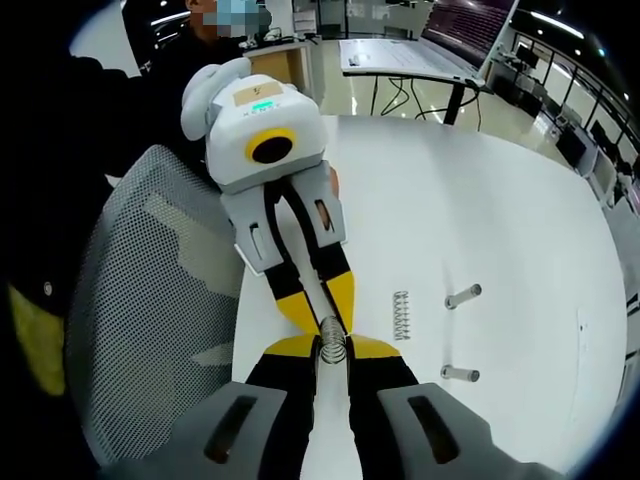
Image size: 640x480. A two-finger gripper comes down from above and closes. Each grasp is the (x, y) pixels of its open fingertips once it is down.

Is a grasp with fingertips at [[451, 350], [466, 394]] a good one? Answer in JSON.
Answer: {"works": true}

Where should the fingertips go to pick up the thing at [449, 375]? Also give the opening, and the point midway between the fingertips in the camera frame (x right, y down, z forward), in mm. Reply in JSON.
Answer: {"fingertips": [[454, 357], [462, 389]], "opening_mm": 39, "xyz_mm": [127, 127, 147]}

